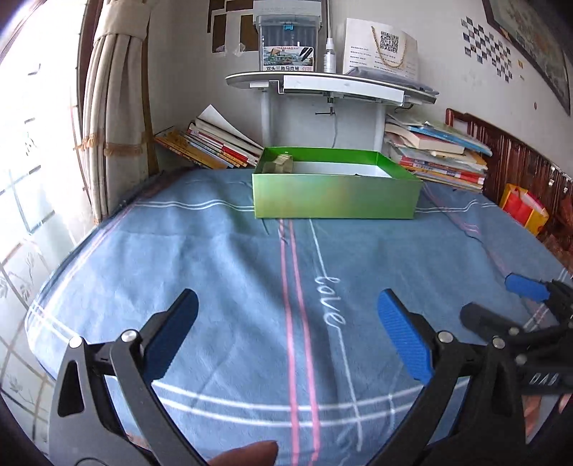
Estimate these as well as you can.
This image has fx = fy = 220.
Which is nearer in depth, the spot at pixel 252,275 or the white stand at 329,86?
The spot at pixel 252,275.
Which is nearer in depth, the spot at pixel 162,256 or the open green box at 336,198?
The spot at pixel 162,256.
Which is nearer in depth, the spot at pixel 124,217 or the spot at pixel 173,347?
The spot at pixel 173,347.
